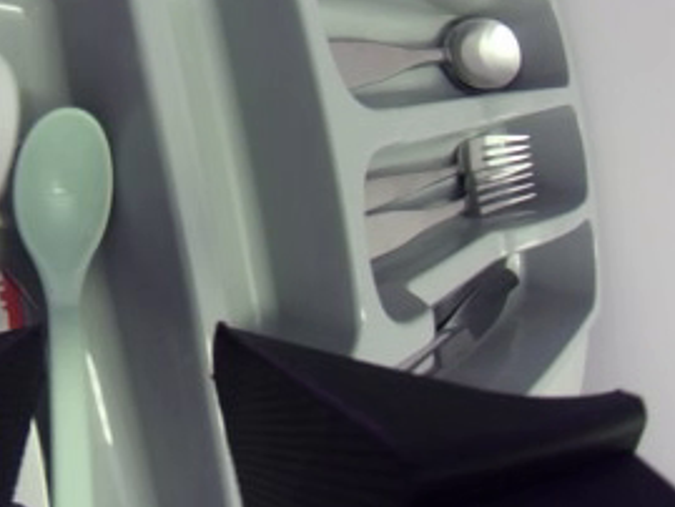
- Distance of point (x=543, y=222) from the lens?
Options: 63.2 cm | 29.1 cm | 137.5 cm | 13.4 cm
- 29.1 cm
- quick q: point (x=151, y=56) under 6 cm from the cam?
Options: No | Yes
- No
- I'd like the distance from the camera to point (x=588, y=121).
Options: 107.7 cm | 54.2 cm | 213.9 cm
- 54.2 cm
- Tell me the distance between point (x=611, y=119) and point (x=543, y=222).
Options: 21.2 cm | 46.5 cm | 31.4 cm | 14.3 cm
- 31.4 cm
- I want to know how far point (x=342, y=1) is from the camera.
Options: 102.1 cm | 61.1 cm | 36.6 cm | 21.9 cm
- 21.9 cm
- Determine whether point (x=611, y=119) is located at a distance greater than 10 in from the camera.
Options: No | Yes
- Yes
